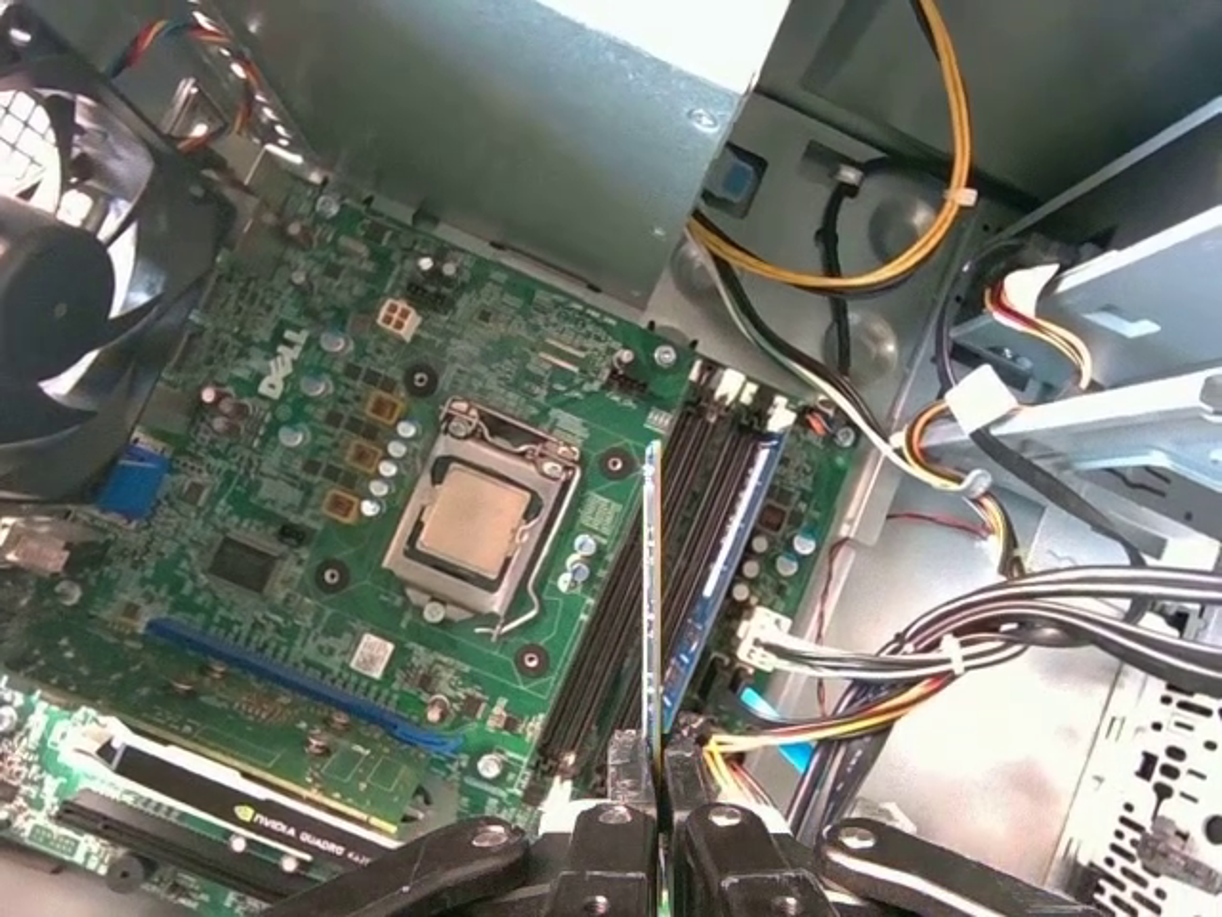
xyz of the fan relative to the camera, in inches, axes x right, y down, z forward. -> (-5.0, -2.5, 7.5)
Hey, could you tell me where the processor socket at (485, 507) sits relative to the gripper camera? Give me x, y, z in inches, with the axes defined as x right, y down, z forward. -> (-1.7, 0.5, 10.4)
